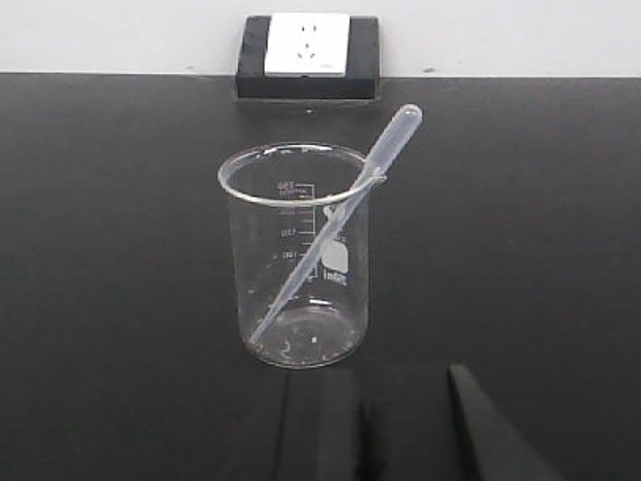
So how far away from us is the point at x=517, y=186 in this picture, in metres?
From where the picture was taken, the point at x=517, y=186 is about 0.592 metres away.
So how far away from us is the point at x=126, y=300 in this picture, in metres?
The point at x=126, y=300 appears at a camera distance of 0.468 metres.
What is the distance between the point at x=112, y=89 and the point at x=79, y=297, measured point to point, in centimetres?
The distance of the point at x=112, y=89 from the point at x=79, y=297 is about 44.7 centimetres.
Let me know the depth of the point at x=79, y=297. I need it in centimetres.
Measured from the camera, the point at x=79, y=297 is 47.4 centimetres away.
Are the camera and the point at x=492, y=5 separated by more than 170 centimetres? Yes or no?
No
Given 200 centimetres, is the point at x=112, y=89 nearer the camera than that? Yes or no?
Yes
